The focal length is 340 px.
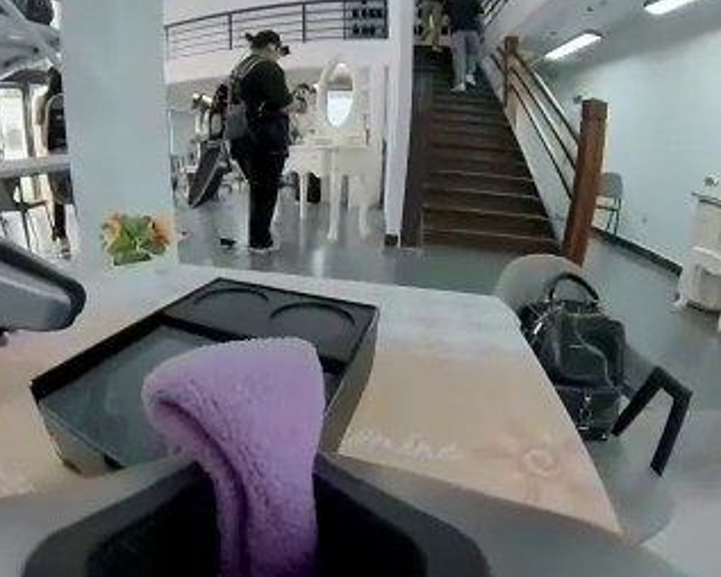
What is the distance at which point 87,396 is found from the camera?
19.5cm

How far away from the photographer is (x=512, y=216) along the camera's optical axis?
302.3 centimetres

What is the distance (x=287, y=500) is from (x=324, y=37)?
6.334 m

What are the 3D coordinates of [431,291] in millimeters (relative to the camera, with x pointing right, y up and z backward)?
(127, -6, -630)

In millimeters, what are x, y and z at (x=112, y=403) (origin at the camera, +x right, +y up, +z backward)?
(-173, -85, -197)

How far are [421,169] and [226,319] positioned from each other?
2.555 m

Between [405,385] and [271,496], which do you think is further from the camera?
[405,385]

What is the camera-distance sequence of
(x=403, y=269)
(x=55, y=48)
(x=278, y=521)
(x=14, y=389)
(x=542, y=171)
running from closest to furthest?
(x=278, y=521)
(x=14, y=389)
(x=55, y=48)
(x=403, y=269)
(x=542, y=171)

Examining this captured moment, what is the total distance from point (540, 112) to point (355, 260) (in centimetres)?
263.5

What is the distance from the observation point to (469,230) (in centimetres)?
292.0

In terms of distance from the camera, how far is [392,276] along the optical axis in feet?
7.269

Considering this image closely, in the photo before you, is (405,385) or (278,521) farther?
(405,385)

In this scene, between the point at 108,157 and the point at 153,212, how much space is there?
227mm

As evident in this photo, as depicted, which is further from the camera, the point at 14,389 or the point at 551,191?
the point at 551,191

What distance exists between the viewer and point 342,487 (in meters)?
0.079

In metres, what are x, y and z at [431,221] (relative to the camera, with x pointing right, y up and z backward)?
(0.599, 0.556, -2.923)

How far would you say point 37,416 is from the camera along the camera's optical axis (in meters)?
0.224

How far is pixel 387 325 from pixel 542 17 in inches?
170.25

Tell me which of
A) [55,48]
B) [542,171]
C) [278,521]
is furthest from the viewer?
[542,171]

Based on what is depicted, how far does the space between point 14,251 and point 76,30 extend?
975 millimetres

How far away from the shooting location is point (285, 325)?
1.017 feet

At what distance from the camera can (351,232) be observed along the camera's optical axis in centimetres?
312.1

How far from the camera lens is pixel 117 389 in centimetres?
21.0
